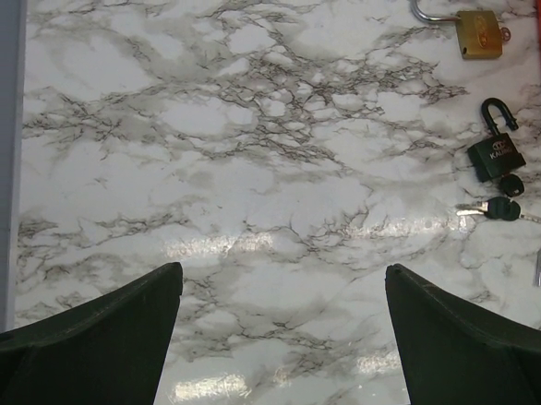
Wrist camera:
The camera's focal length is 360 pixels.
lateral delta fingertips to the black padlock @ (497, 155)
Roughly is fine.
247 mm to the right
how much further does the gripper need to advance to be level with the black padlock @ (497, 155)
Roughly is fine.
262 mm
